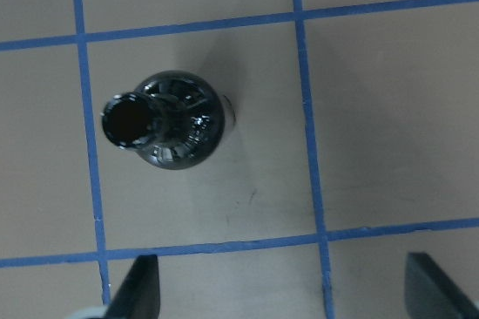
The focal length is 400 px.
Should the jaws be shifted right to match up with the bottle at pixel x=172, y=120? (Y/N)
N
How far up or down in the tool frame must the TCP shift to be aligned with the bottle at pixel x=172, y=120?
up: 4.9 cm
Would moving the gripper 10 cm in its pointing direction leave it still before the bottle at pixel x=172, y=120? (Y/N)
N
